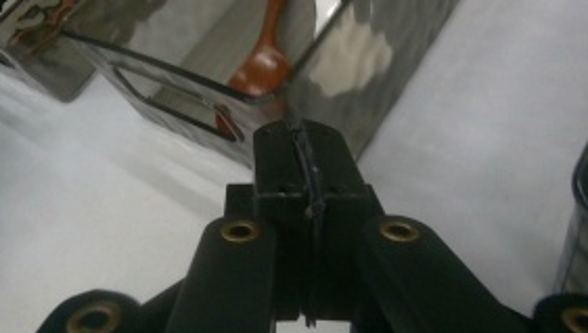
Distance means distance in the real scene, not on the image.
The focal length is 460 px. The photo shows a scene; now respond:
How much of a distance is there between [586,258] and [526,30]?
143 mm

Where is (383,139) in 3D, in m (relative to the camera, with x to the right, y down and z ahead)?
(0.041, -0.013, 0.215)

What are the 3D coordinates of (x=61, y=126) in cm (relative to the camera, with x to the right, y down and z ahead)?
(-16.5, -2.8, 30.6)

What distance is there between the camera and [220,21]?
12.00 inches

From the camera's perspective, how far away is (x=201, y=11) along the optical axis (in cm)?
29.4

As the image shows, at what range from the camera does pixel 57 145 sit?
29.6cm

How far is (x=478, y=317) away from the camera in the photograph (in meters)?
0.059

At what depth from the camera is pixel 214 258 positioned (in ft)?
0.218

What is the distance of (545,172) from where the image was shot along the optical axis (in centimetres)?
18.5

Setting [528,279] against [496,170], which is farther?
[496,170]

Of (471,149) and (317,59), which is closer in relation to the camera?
(317,59)

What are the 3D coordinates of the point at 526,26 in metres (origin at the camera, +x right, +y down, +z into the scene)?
(0.110, -0.067, 0.223)

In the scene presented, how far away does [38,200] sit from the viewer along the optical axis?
273mm

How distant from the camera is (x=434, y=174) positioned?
0.198 metres

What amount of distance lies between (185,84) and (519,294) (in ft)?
0.463

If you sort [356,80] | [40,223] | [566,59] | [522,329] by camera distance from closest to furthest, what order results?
[522,329]
[356,80]
[566,59]
[40,223]

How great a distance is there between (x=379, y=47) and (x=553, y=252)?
9.8 cm

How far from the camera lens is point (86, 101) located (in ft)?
1.024

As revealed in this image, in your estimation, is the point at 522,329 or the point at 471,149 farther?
the point at 471,149

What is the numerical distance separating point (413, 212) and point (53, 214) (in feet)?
0.672

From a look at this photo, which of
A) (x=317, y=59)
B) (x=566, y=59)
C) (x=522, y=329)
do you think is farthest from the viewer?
(x=566, y=59)

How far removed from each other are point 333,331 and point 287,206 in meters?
0.112

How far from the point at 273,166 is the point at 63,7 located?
27.0 cm
